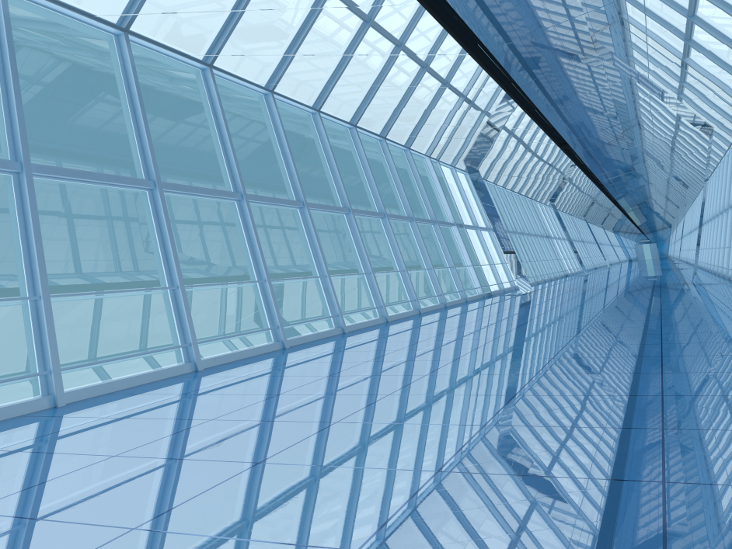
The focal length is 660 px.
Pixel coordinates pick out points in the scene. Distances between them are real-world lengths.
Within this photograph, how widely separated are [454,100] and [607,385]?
22.9 feet

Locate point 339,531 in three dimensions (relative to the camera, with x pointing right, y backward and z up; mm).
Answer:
(-104, -2934, -938)

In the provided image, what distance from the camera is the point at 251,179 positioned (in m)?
40.3

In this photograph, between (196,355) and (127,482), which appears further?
(196,355)

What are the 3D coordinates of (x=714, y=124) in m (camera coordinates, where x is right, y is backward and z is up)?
(9.80, -18.19, 4.08)

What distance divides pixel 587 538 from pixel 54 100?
177 ft

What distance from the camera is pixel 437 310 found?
16.4m

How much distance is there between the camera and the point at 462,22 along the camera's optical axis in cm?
722

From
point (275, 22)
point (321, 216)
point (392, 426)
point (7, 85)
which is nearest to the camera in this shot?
point (392, 426)

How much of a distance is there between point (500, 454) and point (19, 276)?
52.2 meters

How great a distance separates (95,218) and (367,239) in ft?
75.6

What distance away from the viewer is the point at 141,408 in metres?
5.98

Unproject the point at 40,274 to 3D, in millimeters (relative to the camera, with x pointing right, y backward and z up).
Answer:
(-3095, -6504, 9)

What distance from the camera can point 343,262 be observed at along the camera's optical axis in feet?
115

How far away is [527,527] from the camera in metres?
2.83

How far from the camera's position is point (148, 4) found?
24.0 feet

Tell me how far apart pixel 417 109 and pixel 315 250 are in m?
3.38

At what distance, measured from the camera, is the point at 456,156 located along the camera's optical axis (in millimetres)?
20480

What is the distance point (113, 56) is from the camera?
47.6 metres

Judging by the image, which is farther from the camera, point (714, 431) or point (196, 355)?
point (196, 355)

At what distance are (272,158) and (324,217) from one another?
246 inches

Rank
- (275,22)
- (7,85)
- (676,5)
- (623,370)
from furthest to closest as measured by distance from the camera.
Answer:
(676,5), (275,22), (7,85), (623,370)

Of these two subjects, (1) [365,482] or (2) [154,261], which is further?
(2) [154,261]
